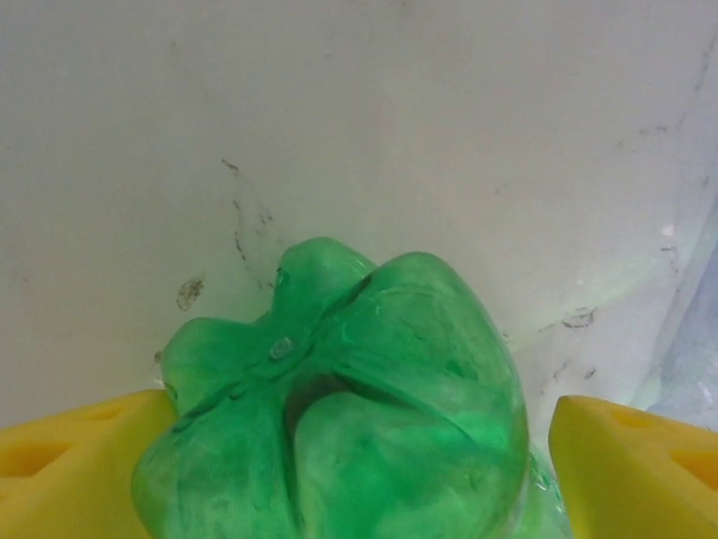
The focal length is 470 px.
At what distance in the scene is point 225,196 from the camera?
9.0 centimetres

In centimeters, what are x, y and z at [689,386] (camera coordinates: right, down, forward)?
(13.7, 4.8, 19.2)

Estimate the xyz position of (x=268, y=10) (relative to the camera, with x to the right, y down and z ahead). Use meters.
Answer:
(-0.016, -0.044, 0.079)

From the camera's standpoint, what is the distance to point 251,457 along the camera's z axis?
63 millimetres

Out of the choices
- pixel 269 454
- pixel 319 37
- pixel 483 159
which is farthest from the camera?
pixel 483 159

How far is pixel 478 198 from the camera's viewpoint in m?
0.11

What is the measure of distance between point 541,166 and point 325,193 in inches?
2.22

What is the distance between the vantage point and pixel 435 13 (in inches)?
3.56

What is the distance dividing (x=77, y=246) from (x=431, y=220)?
0.240 ft

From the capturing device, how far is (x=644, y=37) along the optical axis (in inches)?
4.38

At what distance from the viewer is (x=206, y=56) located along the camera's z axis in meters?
0.08

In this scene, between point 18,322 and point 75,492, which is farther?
point 18,322

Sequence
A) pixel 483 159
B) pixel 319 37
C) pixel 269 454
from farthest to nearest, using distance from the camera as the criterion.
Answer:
1. pixel 483 159
2. pixel 319 37
3. pixel 269 454

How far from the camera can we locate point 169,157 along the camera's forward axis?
8.3cm

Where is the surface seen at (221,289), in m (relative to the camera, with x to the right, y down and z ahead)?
(-0.029, 0.004, 0.097)

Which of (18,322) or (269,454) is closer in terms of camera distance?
(269,454)

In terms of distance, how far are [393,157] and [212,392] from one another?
2.33 inches

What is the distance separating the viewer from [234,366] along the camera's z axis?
0.249 ft

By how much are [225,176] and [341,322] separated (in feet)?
0.13

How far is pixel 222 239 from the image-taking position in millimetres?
93

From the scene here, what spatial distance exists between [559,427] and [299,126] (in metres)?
0.08

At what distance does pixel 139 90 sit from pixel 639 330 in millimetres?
166

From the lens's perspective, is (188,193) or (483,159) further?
(483,159)
